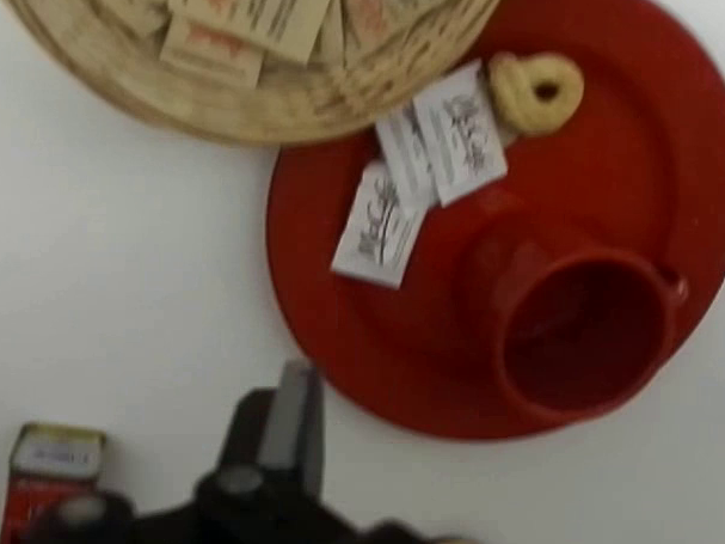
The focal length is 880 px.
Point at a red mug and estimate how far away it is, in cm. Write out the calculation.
Pixel: (570, 301)
Edge pixels: (458, 279), (657, 368)
Apparent size = √((657 - 458)² + (368 - 279)²) = 218 px
Real size ≈ 11.0 cm
Depth = focal length × real size / apparent size = 880 × 11.0 / 218 = 44.4 cm
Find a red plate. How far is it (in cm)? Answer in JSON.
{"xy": [639, 172], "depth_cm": 48.0}
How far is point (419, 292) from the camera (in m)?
0.480
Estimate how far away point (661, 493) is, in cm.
57.0
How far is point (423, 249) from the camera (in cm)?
47.1
